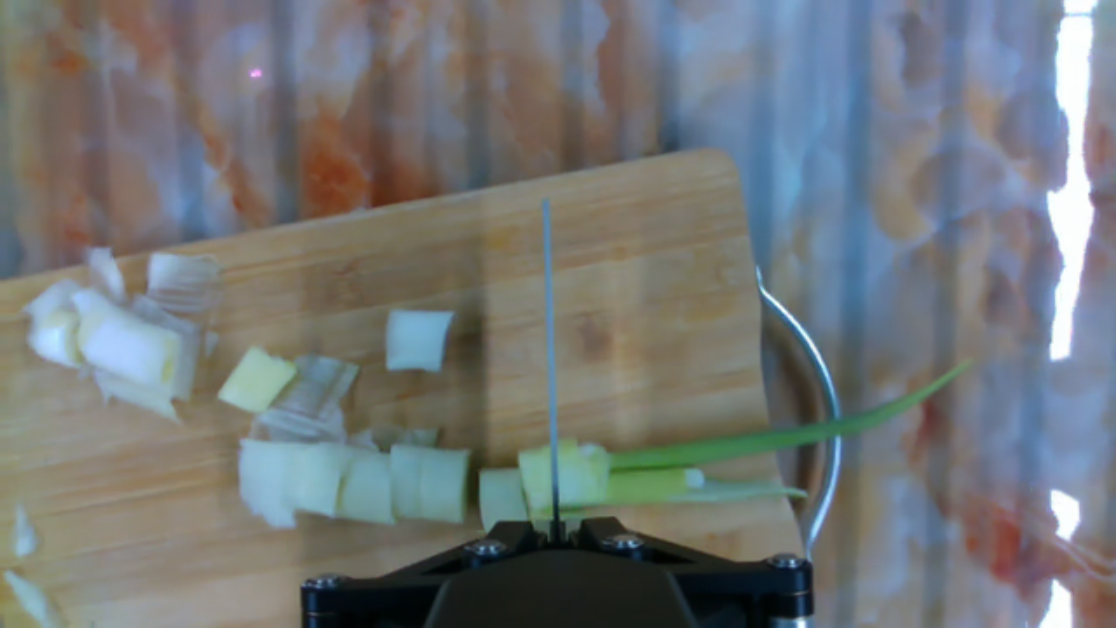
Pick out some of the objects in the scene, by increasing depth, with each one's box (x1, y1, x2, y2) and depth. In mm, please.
- chopped leek piece: [73, 290, 183, 391], 305 mm
- chopped leek piece: [28, 309, 82, 368], 305 mm
- chopped leek piece: [418, 448, 471, 523], 312 mm
- chopped leek piece: [87, 248, 127, 304], 313 mm
- chopped leek piece: [480, 469, 528, 532], 314 mm
- chopped leek piece: [385, 311, 453, 372], 314 mm
- chopped leek piece: [337, 452, 396, 523], 315 mm
- chopped leek piece: [239, 440, 300, 529], 315 mm
- chopped leek piece: [391, 445, 427, 518], 315 mm
- chopped leek piece: [289, 443, 357, 516], 315 mm
- chopped leek piece: [518, 440, 610, 511], 316 mm
- chopped leek piece: [218, 345, 296, 413], 316 mm
- chopped leek piece: [146, 253, 221, 314], 319 mm
- chopped leek piece: [92, 370, 181, 422], 320 mm
- green onion: [610, 361, 971, 471], 327 mm
- wooden cutting board: [0, 152, 800, 628], 329 mm
- chopped leek piece: [12, 504, 38, 558], 330 mm

